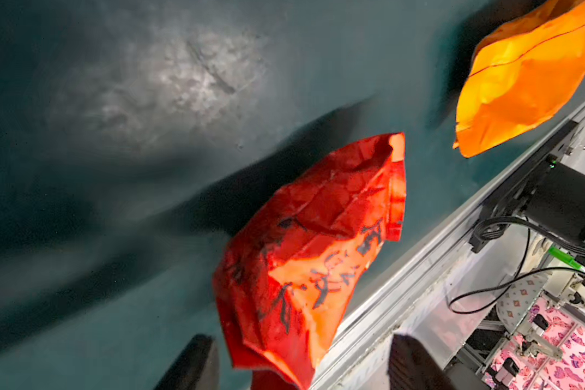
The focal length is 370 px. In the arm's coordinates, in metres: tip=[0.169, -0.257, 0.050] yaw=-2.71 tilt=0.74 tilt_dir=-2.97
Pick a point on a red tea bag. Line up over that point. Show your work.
Red tea bag: pixel (309, 265)
Where the gripper would land: (296, 347)
Error right in the image ≈ 0.012 m
Error up in the image ≈ 0.014 m
Image right, in the arm's axes = (cos(yaw), sin(yaw)) = (cos(-2.71), sin(-2.71)) = (-0.908, -0.418)
Image up, in the arm's axes = (-sin(yaw), cos(yaw)) = (0.418, -0.908)
Move = error right × image right + error up × image up = 0.012 × (-0.908, -0.418) + 0.014 × (0.418, -0.908) = (-0.005, -0.018) m
Target = tip + move = (0.169, -0.257) + (-0.005, -0.018) = (0.164, -0.275) m
Distance to move = √((-0.005)² + (-0.018)²) = 0.019 m
Lined up before the move (within 0.02 m)? 0.019 < 0.02, so yes
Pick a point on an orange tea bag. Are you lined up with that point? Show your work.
Orange tea bag: pixel (530, 67)
Where the gripper would land: (296, 347)
Error right in the image ≈ 0.164 m
Error up in the image ≈ 0.020 m
Image right, in the arm's axes = (cos(yaw), sin(yaw)) = (cos(-2.71), sin(-2.71)) = (-0.908, -0.418)
Image up, in the arm's axes = (-sin(yaw), cos(yaw)) = (0.418, -0.908)
Move = error right × image right + error up × image up = 0.164 × (-0.908, -0.418) + 0.020 × (0.418, -0.908) = (-0.141, -0.087) m
Target = tip + move = (0.169, -0.257) + (-0.141, -0.087) = (0.028, -0.344) m
Distance to move = √((-0.141)² + (-0.087)²) = 0.166 m
Lined up (within 0.02 m)? 0.166 ≥ 0.02, so no
